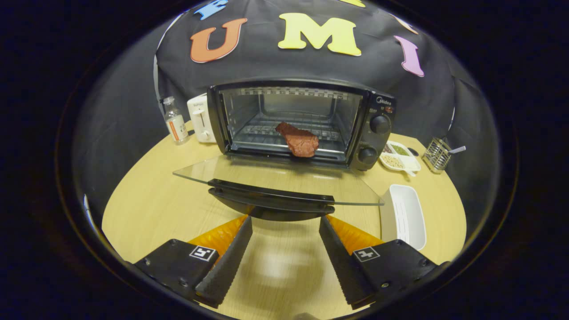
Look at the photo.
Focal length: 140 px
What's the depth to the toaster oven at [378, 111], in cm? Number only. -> 19.1
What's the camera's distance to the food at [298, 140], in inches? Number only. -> 10.8
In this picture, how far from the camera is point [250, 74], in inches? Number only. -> 19.0
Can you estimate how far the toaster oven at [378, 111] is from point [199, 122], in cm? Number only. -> 42.8
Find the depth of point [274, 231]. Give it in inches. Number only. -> 7.5
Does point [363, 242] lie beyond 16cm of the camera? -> no
